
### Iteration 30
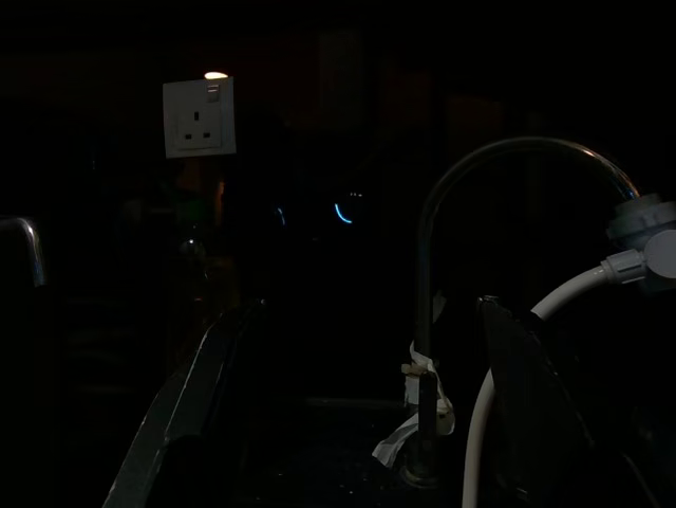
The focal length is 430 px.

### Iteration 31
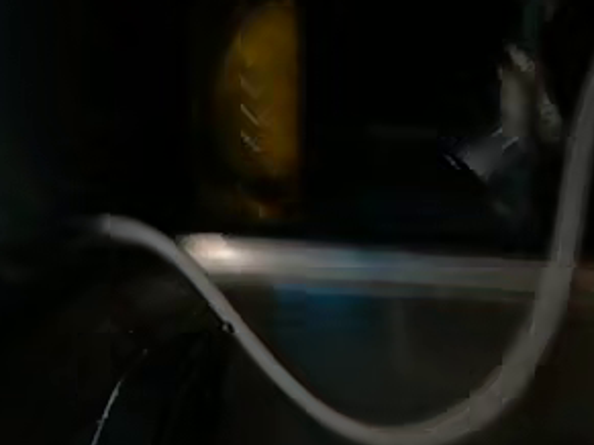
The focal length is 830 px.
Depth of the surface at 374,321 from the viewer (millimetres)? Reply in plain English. By my estimate, the surface at 374,321 is 575 mm from the camera.
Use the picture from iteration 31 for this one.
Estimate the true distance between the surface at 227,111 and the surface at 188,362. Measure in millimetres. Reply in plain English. The real-world distance between the surface at 227,111 and the surface at 188,362 is approximately 544 mm.
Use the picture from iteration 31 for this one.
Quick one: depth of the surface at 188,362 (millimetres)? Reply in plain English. The range from the camera to the surface at 188,362 is 93 mm.
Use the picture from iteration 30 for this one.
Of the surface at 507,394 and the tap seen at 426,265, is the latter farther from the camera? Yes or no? Yes.
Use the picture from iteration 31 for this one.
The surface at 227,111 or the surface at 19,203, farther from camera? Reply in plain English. Of the two, the surface at 227,111 and the surface at 19,203, the farther is the surface at 227,111.
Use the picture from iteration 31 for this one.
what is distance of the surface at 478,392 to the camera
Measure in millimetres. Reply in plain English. The distance between the lens and the surface at 478,392 is 572 mm.
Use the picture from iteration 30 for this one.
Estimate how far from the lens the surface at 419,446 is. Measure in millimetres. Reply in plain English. The estimated depth of the surface at 419,446 from the camera is 332 mm.
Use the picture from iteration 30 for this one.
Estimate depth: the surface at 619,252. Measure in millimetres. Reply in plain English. The depth of the surface at 619,252 is 273 mm.
